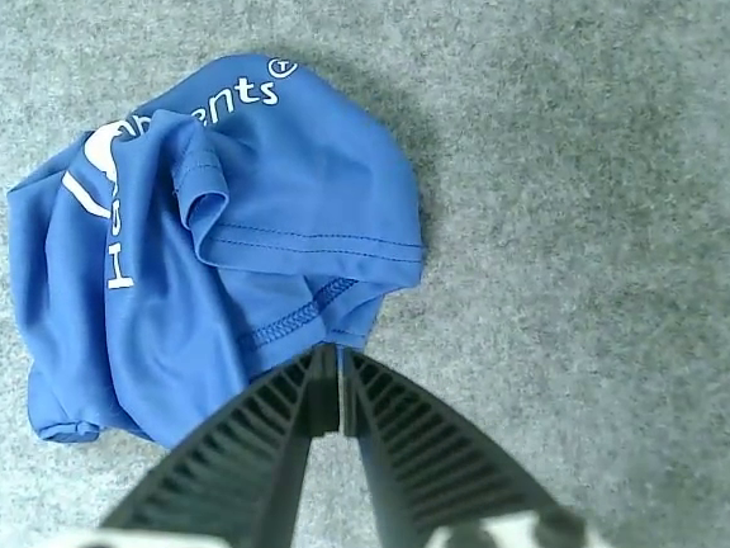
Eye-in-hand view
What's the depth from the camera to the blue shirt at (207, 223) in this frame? 210 mm
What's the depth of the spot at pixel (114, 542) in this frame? 71 mm
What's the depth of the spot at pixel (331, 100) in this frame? 227 mm
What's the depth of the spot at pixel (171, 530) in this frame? 76 mm
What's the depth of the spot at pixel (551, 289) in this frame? 261 mm
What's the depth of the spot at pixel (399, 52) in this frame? 261 mm
